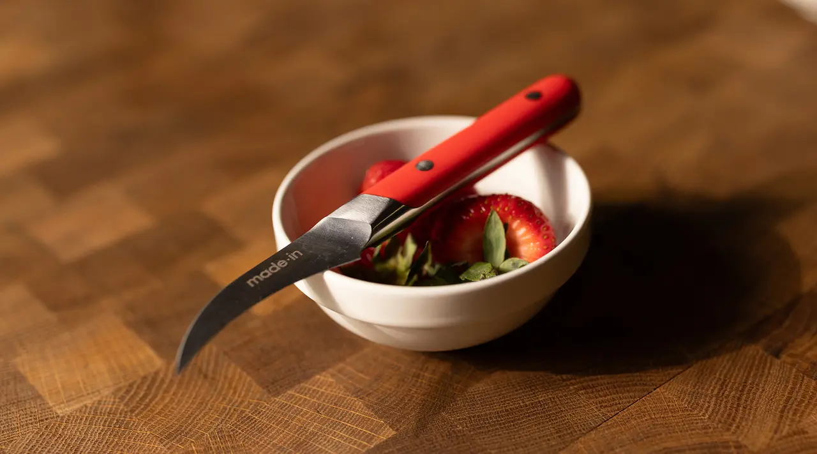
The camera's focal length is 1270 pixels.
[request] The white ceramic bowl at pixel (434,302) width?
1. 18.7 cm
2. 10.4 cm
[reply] 2. 10.4 cm
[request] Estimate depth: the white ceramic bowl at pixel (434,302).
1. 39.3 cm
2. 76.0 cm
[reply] 1. 39.3 cm
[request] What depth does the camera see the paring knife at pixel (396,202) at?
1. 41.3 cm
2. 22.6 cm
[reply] 1. 41.3 cm
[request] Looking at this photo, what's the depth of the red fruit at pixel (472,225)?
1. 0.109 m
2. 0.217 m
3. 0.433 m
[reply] 3. 0.433 m
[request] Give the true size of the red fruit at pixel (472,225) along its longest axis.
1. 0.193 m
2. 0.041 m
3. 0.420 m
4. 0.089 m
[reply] 2. 0.041 m
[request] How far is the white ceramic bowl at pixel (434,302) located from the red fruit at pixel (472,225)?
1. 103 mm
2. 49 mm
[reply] 2. 49 mm
